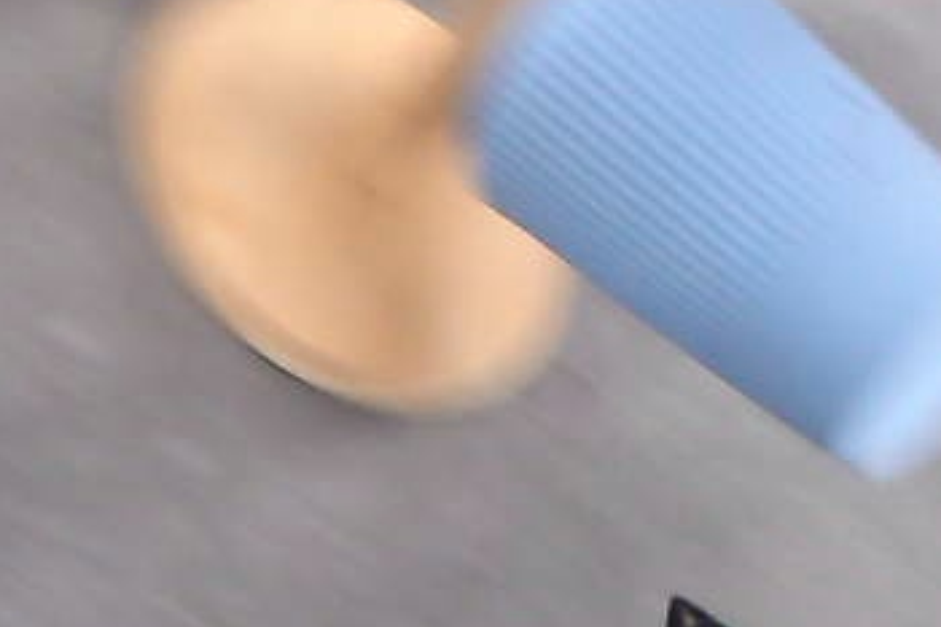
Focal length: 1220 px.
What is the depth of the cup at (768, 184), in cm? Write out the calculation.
Physical size ≈ 6.6 cm
Endpoints: (658, 326), (853, 76)
Size in pixels = sqrt((853 - 658)^2 + (326 - 76)^2) = 317 px
Depth = focal length * physical size / size in pixels = 1220 * 6.6 / 317 = 25.4 cm
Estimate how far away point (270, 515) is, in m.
0.353
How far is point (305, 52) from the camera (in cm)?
41.1
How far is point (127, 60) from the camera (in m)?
0.393
